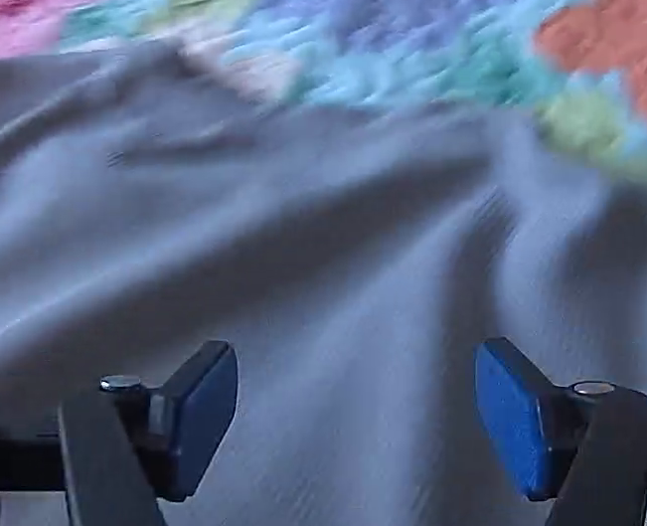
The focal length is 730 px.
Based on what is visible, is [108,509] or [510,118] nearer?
[108,509]

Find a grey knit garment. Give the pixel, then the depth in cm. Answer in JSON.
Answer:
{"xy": [123, 235], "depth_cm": 29.1}

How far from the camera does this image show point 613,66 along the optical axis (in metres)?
0.324

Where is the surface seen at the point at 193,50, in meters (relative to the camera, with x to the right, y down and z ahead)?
(-0.071, -0.114, 0.386)

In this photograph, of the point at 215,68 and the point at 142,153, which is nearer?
the point at 142,153

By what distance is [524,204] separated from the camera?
27.2 centimetres

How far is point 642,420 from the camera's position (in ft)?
0.281

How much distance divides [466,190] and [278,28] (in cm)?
16.4

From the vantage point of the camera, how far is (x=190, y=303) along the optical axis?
26.3 centimetres

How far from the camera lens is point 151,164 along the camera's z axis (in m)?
0.315

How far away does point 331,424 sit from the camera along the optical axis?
229 millimetres

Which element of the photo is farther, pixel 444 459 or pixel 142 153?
pixel 142 153

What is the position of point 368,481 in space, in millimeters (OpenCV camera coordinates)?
(13, 65, 212)

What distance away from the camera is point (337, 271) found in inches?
10.54

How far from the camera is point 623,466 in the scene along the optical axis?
7.5 cm

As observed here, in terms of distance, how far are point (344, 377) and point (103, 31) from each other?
28.0 cm

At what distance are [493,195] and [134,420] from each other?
20.5 centimetres

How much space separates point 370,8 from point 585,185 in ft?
0.584
